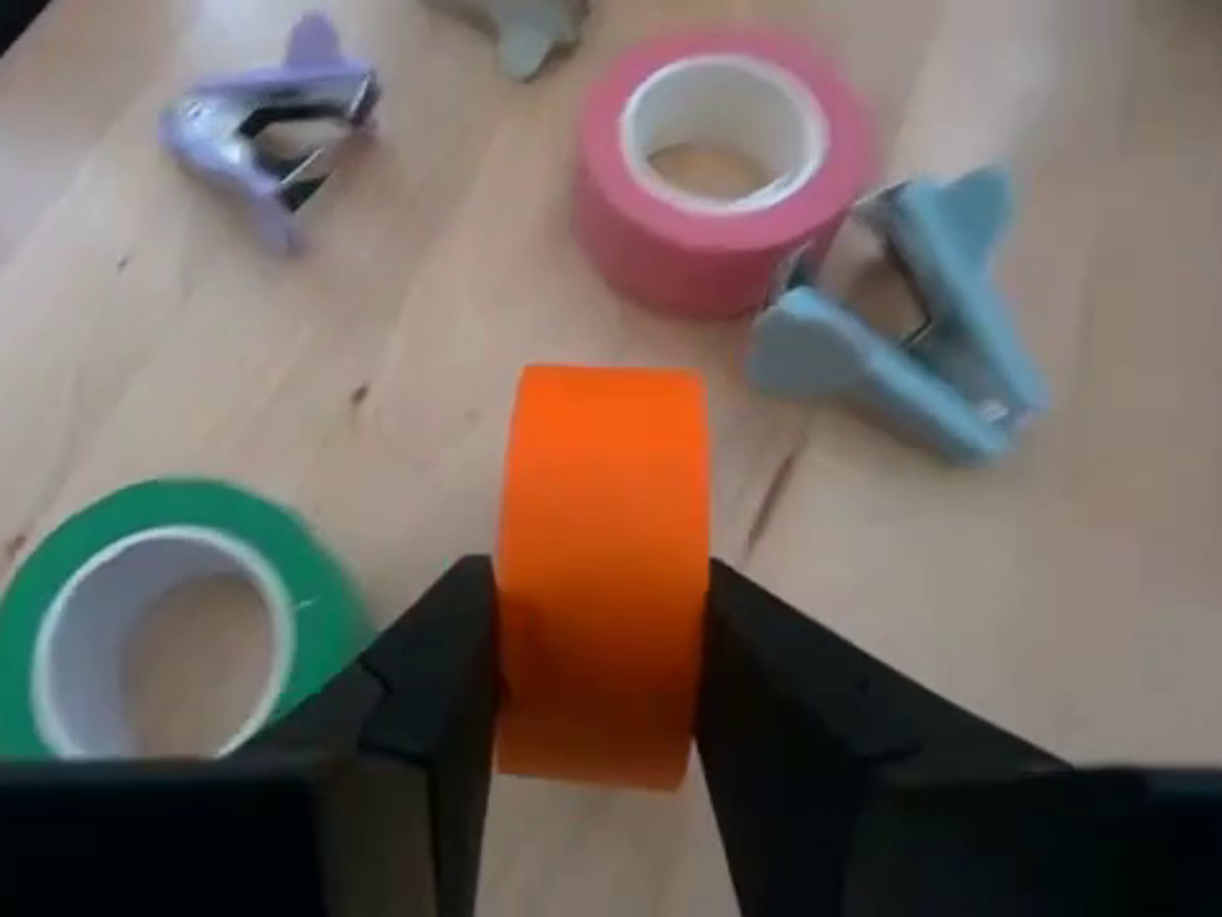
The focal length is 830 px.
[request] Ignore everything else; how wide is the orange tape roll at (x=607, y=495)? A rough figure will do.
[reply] About 1 inch
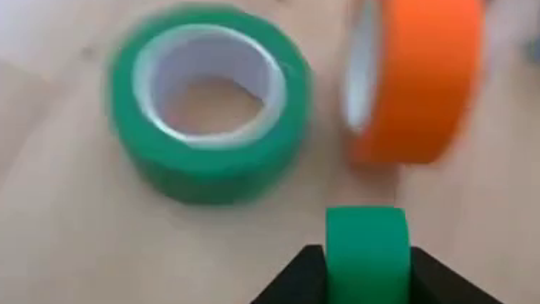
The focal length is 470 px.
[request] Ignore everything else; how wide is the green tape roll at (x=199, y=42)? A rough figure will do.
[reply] About 2 inches
